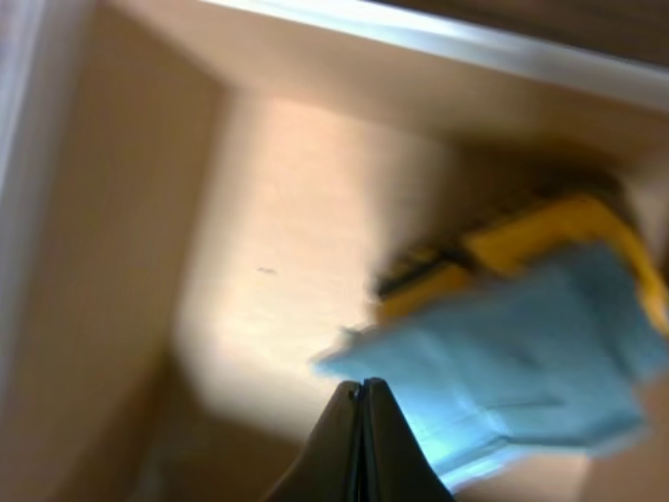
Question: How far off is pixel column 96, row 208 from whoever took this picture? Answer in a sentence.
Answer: The range from the camera to pixel column 96, row 208 is 12 cm.

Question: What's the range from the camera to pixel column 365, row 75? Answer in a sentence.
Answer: Seen from the camera, pixel column 365, row 75 lies at a depth of 12 cm.

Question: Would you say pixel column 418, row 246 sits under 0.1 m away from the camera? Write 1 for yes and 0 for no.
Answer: 0

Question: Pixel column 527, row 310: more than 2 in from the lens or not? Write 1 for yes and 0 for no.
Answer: 1

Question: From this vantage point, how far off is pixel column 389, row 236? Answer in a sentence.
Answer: Pixel column 389, row 236 lies at roughly 18 cm from the camera.

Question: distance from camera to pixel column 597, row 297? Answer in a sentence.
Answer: From where the picture was taken, pixel column 597, row 297 is about 11 cm away.

